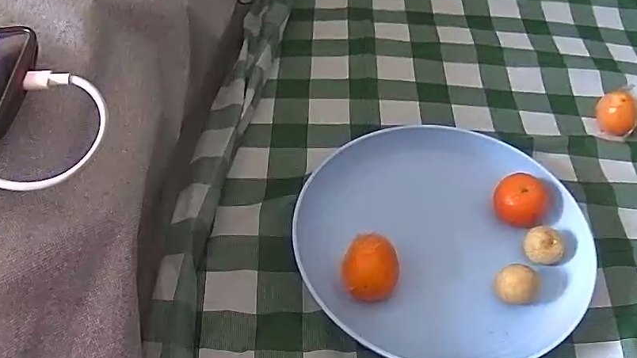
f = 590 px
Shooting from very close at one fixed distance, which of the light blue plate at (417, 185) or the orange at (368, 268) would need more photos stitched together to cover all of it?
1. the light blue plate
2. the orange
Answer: 1. the light blue plate
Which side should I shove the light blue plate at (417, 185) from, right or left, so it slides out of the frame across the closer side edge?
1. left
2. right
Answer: 1. left
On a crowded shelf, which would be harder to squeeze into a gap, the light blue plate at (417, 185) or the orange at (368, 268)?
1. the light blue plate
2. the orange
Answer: 1. the light blue plate
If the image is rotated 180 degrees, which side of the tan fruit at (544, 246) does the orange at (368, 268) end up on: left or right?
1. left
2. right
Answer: 2. right
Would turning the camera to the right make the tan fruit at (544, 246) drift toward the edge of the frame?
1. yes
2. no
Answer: 2. no
